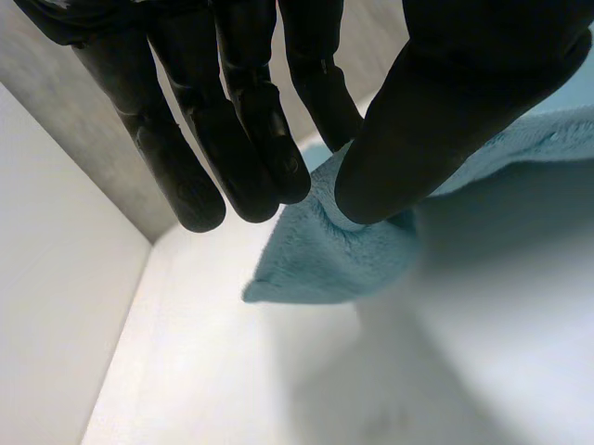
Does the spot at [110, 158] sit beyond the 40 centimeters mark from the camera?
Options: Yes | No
Yes
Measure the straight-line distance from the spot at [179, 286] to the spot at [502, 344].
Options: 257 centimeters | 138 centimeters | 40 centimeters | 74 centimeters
40 centimeters
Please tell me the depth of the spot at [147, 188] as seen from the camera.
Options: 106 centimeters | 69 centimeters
69 centimeters
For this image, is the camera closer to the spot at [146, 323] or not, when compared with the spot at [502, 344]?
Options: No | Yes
No
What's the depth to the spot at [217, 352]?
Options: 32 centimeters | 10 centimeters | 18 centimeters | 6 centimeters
32 centimeters
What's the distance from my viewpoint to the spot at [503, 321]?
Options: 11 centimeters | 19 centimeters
19 centimeters
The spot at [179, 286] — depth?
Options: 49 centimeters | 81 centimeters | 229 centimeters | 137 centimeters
49 centimeters
